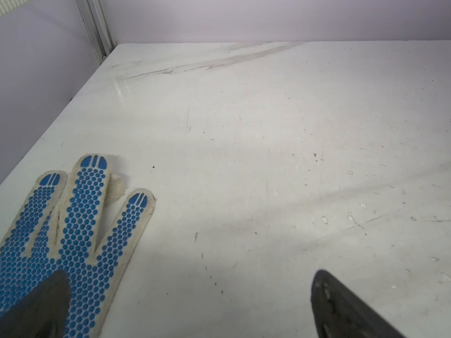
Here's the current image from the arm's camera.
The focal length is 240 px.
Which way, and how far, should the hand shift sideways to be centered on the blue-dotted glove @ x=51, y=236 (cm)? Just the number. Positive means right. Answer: -10.1
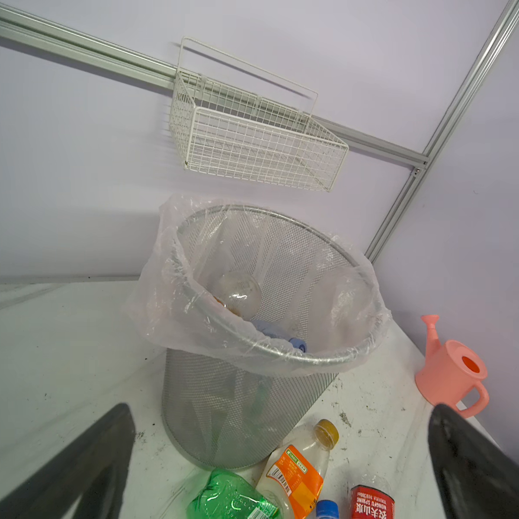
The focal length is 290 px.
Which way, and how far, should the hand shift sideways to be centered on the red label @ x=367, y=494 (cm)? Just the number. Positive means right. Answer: 12.1
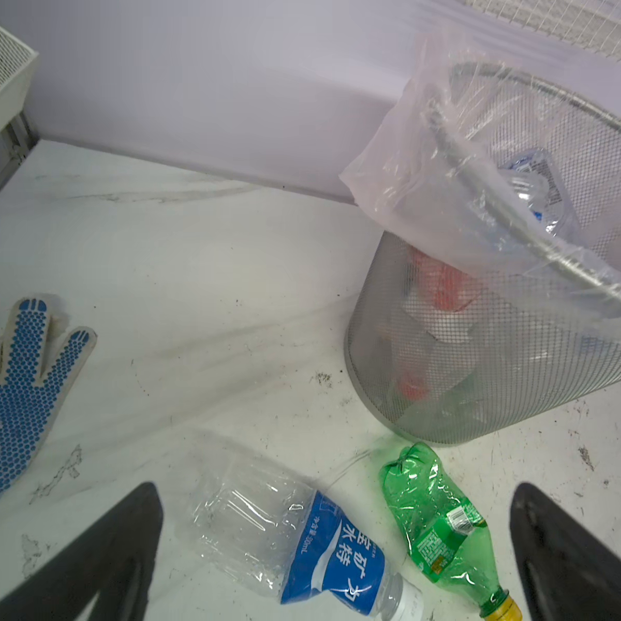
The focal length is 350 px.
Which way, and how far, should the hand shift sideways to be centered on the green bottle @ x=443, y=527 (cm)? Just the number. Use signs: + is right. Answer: 10.3
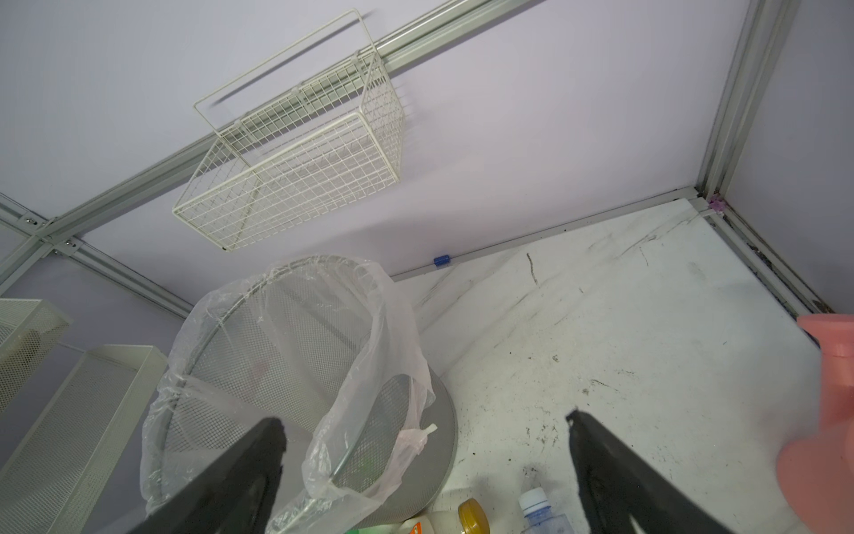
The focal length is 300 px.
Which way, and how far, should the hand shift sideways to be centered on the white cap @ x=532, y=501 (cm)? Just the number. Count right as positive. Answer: 12.9
